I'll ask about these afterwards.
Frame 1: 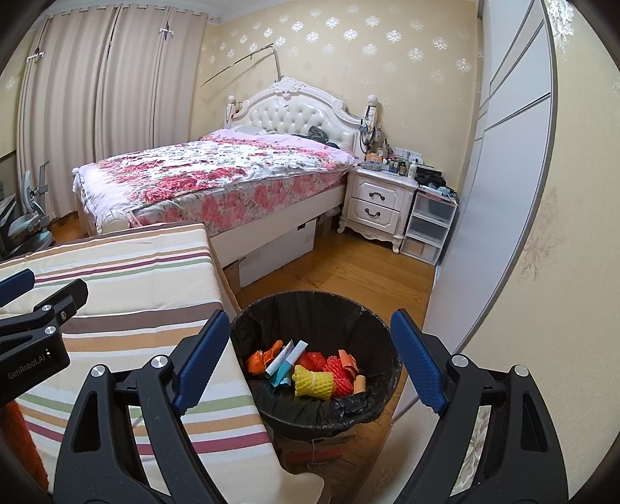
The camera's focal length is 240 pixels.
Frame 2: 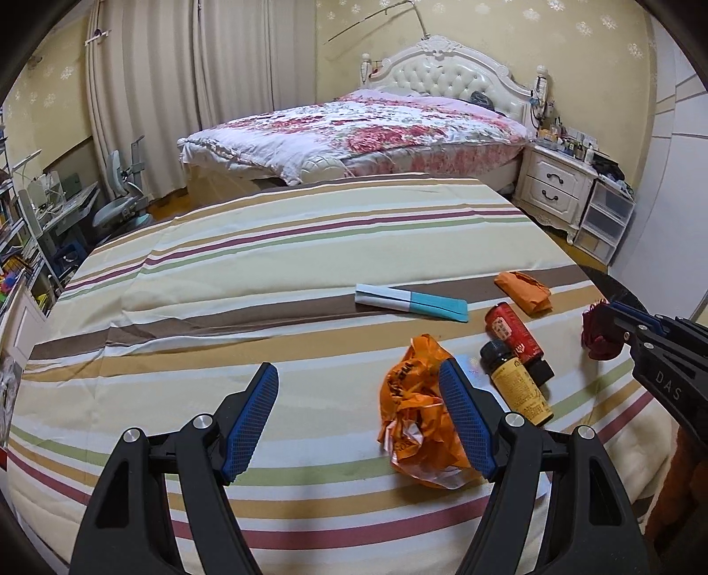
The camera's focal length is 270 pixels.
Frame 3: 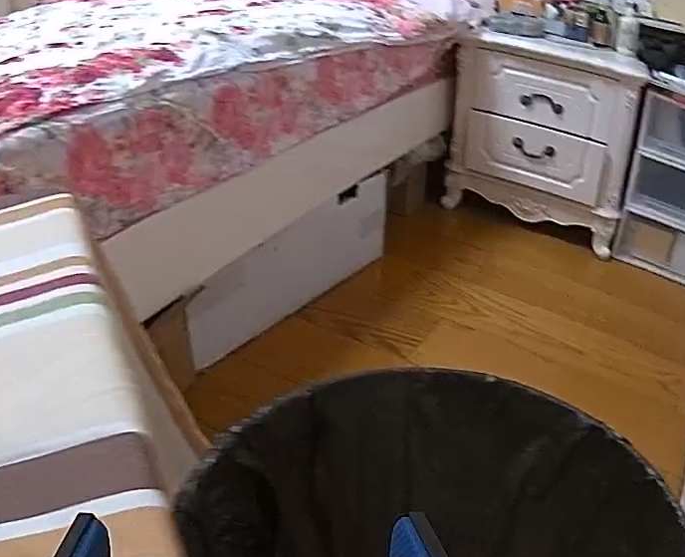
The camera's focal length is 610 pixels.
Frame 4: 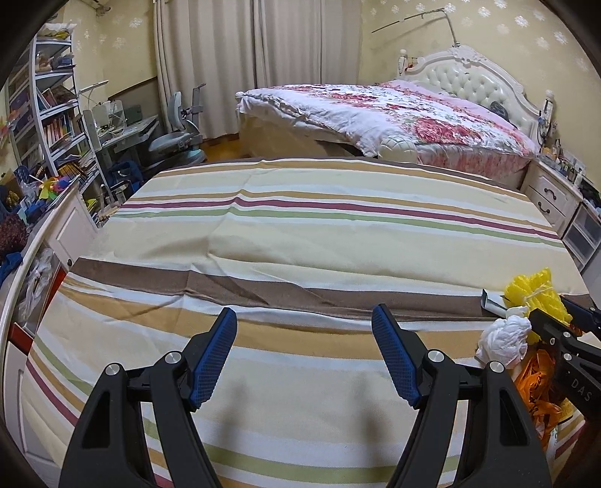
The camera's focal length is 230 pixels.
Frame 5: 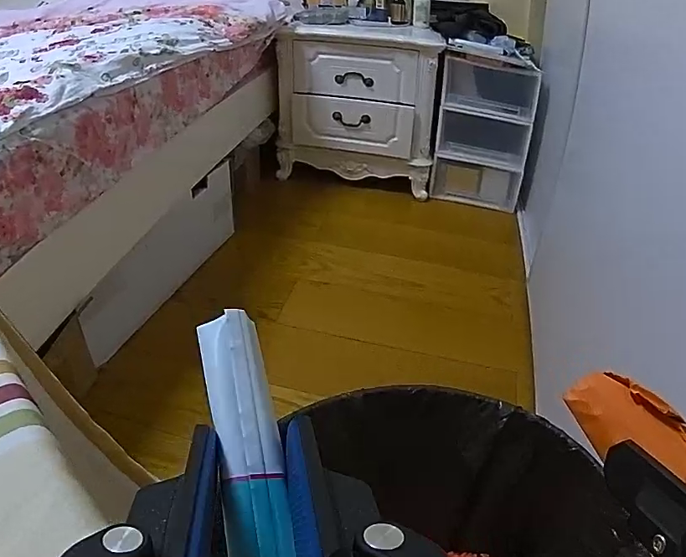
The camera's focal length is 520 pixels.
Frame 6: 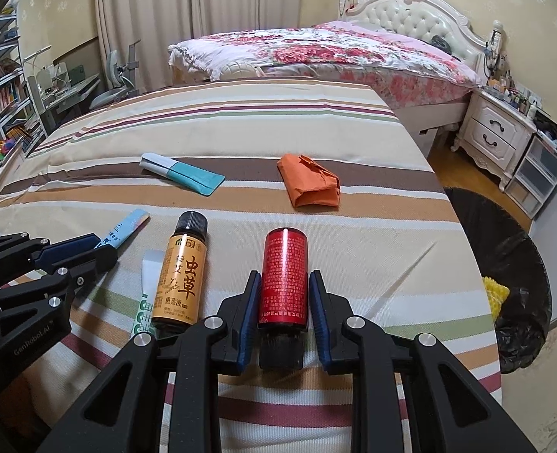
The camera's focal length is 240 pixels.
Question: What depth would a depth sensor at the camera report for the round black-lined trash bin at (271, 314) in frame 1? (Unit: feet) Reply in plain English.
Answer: The round black-lined trash bin at (271, 314) in frame 1 sits 1.4 feet from the camera.

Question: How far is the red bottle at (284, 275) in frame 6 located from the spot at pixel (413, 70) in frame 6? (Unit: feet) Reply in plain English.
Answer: The straight-line distance between the red bottle at (284, 275) in frame 6 and the spot at pixel (413, 70) in frame 6 is 3.6 feet.

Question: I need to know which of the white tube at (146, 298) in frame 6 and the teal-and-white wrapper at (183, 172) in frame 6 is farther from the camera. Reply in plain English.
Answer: For the white tube at (146, 298) in frame 6 versus the teal-and-white wrapper at (183, 172) in frame 6, the deeper object is the teal-and-white wrapper.

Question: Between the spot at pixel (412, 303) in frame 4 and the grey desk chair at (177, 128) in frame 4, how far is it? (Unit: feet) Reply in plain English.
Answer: Between the grey desk chair at (177, 128) in frame 4 and the spot at pixel (412, 303) in frame 4, the distance is 7.0 feet.

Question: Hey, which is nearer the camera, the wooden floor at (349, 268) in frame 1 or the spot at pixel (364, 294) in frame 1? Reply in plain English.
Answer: Of the two, the wooden floor at (349, 268) in frame 1 and the spot at pixel (364, 294) in frame 1, the one nearest the camera is the spot at pixel (364, 294) in frame 1.

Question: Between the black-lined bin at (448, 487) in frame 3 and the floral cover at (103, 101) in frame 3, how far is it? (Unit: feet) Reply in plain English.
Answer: The estimated distance from the black-lined bin at (448, 487) in frame 3 to the floral cover at (103, 101) in frame 3 is 2.2 feet.

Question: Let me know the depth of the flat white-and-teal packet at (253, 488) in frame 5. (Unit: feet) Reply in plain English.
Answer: In camera coordinates, the flat white-and-teal packet at (253, 488) in frame 5 has a depth of 0.4 feet.

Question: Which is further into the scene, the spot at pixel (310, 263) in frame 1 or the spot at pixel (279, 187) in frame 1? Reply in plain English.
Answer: Of the spot at pixel (310, 263) in frame 1 and the spot at pixel (279, 187) in frame 1, the one with the larger depth is the spot at pixel (310, 263) in frame 1.

